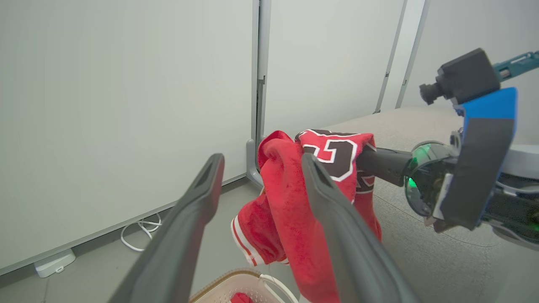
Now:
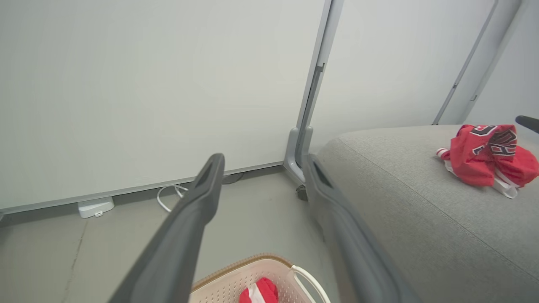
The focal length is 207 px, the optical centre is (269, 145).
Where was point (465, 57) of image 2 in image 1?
[391, 48]
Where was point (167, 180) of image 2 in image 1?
[130, 218]
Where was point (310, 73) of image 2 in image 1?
[253, 86]
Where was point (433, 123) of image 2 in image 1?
[375, 111]
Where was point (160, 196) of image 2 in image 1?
[124, 236]
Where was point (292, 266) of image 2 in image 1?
[260, 275]
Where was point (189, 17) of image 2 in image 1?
[118, 54]
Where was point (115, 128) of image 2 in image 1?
[59, 178]
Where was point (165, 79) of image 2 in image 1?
[104, 118]
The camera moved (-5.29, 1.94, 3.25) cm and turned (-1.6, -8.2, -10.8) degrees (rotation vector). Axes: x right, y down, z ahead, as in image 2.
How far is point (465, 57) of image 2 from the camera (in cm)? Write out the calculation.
In image 1: (391, 48)
Lens distortion: too large to triangulate
Depth ~ 114.4 cm
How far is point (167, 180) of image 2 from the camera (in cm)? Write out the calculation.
In image 1: (130, 218)
Lens distortion: small
Corrected for the turn = (130, 218) rotated by (1.6, 8.2, 10.8) degrees = (161, 184)
Parallax in x = 161 - 167 = -6 px, too small to triangulate
Depth ~ 70.7 cm
